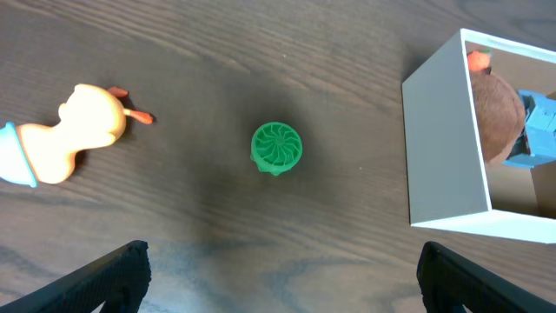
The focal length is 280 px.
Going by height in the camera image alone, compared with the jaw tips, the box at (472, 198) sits higher.
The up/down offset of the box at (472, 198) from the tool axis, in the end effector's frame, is 6 cm down.
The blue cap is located 24 cm from the end effector's fingertips.
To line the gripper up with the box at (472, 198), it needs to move 16 cm right.
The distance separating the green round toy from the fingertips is 19 cm.
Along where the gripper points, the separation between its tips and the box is 12 cm.
